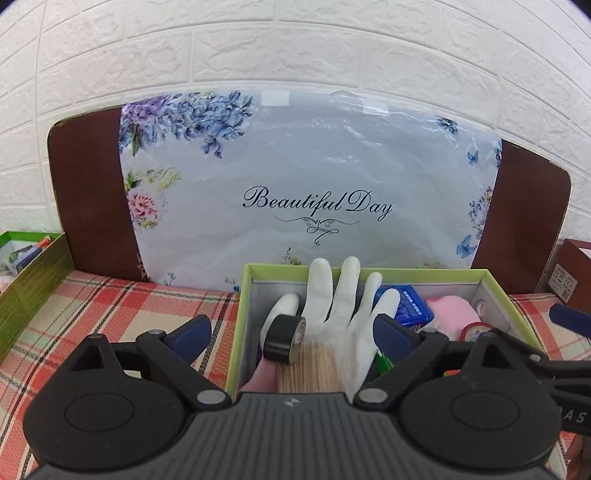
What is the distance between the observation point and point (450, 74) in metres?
0.243

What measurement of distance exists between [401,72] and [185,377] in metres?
0.340

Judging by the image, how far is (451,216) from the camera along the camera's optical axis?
31.0 cm

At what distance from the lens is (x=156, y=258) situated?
348 millimetres

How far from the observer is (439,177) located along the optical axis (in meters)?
0.287

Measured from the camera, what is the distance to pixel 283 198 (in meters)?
0.305

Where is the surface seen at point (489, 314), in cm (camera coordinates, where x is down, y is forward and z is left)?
(7.5, 25.1, -22.8)

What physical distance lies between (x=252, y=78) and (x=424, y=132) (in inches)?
7.95

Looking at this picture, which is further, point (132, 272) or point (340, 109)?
point (132, 272)

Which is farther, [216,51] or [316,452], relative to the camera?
[216,51]

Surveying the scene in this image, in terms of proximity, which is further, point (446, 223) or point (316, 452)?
point (446, 223)

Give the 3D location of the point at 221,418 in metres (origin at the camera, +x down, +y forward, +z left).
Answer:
(0.037, 0.051, 0.016)

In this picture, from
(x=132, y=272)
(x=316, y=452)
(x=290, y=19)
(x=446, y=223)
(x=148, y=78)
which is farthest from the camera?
(x=132, y=272)

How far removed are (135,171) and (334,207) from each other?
24.4 centimetres

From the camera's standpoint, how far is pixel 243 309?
0.695 ft

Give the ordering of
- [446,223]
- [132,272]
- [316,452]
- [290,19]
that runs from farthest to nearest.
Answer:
[132,272]
[446,223]
[290,19]
[316,452]

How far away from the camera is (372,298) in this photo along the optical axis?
0.746ft

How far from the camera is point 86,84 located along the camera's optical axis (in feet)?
0.803

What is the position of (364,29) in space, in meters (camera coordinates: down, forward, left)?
(-0.248, 0.227, -0.081)

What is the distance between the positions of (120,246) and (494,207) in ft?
1.748

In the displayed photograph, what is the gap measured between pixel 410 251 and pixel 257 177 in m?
0.212

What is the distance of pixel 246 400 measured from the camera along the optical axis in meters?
0.058

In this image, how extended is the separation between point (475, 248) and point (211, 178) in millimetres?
365
